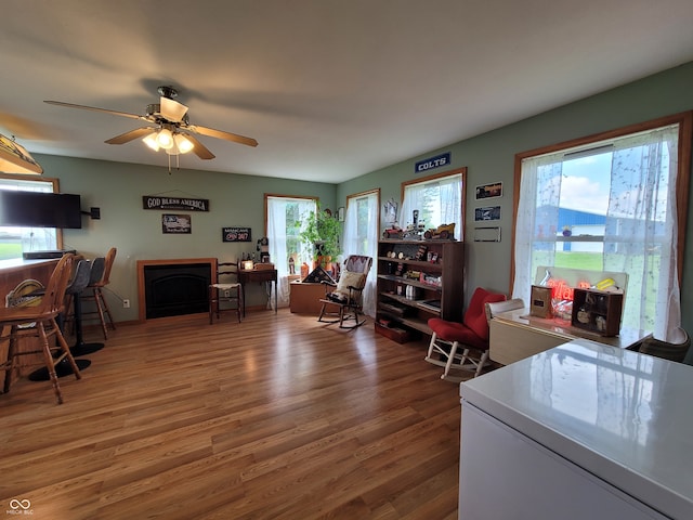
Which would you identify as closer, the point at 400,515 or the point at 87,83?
the point at 400,515

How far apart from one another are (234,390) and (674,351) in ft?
9.39

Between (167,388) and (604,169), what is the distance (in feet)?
12.9

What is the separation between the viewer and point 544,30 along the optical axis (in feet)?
5.07

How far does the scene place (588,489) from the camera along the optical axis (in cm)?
59

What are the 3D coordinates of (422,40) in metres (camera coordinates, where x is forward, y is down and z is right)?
(1.63, -1.22, 0.43)

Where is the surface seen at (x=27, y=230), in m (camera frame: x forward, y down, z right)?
(3.83, -0.39, -4.17)

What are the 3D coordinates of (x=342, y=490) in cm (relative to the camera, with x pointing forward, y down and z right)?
(153, 120, -2)

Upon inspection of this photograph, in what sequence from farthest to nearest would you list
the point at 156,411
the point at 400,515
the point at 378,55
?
the point at 156,411, the point at 378,55, the point at 400,515

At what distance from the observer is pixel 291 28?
155cm

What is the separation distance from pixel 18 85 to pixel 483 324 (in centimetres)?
406

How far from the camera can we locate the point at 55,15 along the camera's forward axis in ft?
4.73

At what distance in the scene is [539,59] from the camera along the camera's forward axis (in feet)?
5.84

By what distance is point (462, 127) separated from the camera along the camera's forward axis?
9.42 feet

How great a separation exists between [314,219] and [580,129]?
160 inches

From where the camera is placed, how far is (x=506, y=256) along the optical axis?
2.86 meters

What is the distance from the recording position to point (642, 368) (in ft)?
3.17

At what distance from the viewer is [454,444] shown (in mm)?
1859

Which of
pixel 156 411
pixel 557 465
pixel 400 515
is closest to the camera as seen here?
pixel 557 465

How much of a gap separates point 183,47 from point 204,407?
7.91 ft

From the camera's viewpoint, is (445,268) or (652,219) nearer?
(652,219)

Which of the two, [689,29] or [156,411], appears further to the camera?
[156,411]

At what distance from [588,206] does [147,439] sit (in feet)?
11.8
